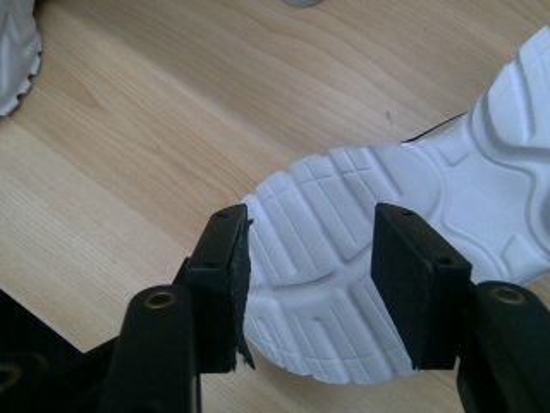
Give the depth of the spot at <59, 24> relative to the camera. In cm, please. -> 25.1 cm
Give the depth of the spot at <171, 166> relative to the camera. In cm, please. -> 23.2 cm
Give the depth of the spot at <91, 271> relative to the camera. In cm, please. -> 22.1 cm
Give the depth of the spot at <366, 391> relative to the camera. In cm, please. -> 20.5 cm
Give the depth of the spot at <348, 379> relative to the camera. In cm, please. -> 15.6 cm
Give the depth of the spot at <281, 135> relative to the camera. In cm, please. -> 23.4 cm
